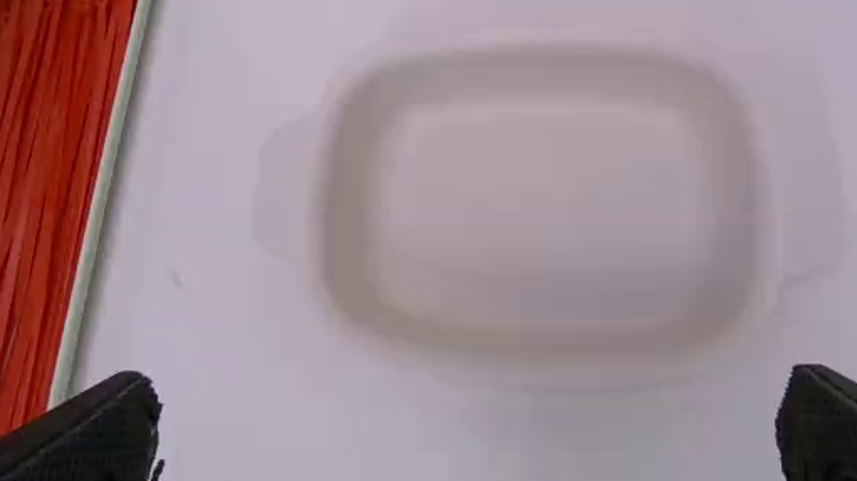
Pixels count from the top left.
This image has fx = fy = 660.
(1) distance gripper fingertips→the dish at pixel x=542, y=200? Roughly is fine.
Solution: Roughly 22 cm.
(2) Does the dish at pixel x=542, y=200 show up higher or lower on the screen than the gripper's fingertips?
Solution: Higher.
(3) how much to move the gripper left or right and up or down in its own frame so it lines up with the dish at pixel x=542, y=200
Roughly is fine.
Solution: Right: 3 cm, then down: 8 cm.
